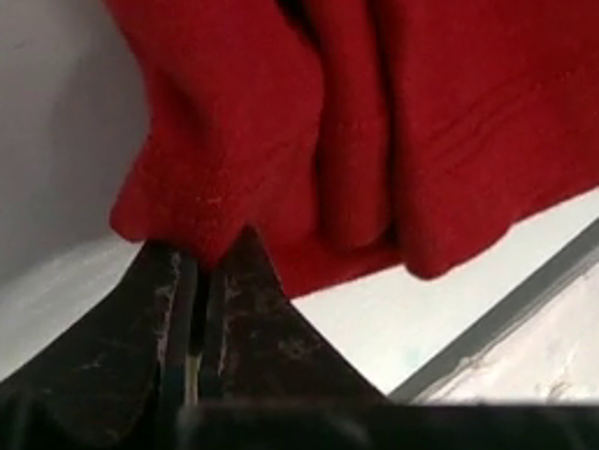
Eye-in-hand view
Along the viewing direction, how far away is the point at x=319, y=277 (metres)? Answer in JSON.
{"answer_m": 0.169}
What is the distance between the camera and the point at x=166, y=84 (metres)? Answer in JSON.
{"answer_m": 0.135}
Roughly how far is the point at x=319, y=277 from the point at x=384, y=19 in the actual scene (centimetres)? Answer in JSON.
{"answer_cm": 4.8}
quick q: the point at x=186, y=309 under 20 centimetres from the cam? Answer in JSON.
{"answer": true}
